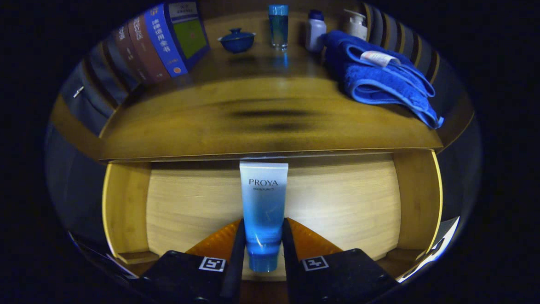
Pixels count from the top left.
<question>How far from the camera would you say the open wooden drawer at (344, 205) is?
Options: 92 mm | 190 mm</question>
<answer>190 mm</answer>
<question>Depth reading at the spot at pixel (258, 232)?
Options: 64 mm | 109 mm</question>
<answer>109 mm</answer>
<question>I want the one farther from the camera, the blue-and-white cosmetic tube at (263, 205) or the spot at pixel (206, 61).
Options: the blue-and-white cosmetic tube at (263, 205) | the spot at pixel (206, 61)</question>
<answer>the spot at pixel (206, 61)</answer>
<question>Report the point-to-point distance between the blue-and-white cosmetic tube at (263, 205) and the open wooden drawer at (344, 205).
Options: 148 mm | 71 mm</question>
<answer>148 mm</answer>
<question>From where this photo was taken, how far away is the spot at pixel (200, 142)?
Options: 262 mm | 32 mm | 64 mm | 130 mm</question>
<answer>130 mm</answer>
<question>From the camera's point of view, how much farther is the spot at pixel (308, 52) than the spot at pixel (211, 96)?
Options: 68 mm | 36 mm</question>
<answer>68 mm</answer>
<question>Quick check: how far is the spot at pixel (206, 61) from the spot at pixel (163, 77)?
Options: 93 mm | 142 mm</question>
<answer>93 mm</answer>
